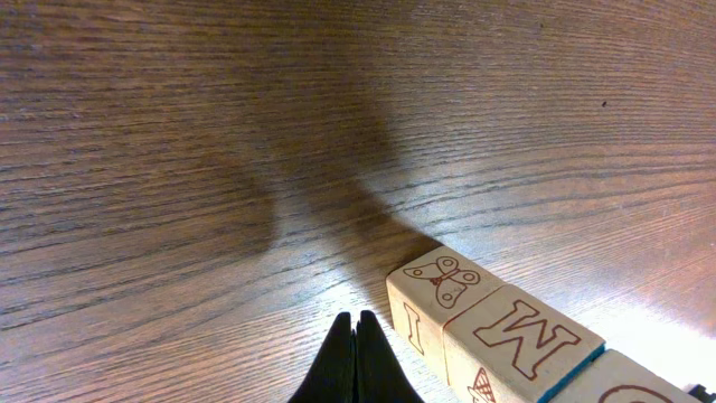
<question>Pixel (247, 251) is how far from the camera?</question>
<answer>Close to 4.1 in.</answer>
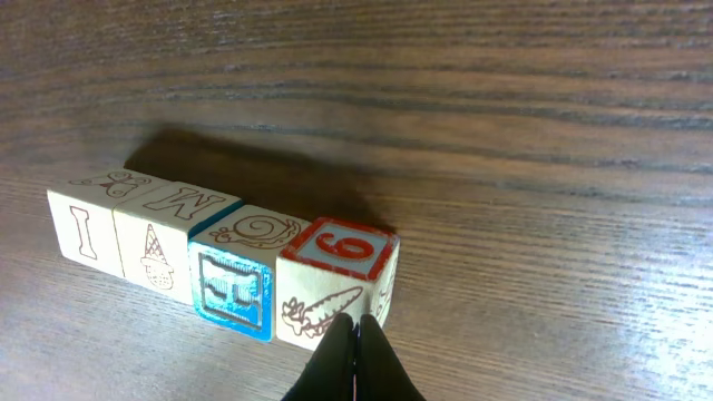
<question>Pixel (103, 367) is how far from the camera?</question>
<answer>Close to 8.5 in.</answer>
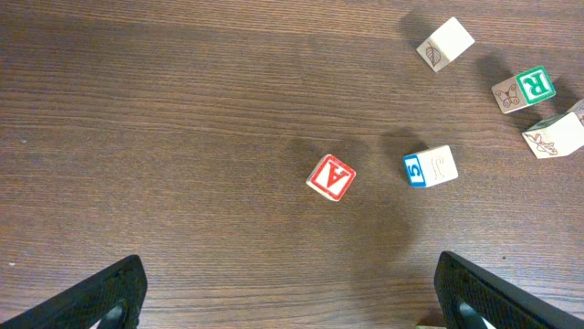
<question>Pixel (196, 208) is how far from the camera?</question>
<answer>Close to 10.7 in.</answer>
